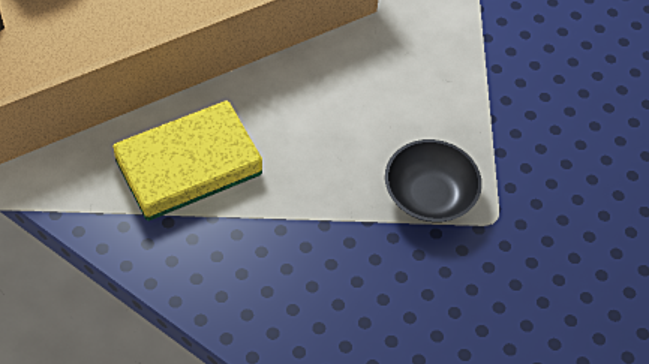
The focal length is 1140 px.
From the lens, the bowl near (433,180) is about 38.9 inches away.
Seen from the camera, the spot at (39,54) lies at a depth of 40.9 inches.
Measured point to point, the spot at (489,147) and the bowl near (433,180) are 2.6 inches apart.
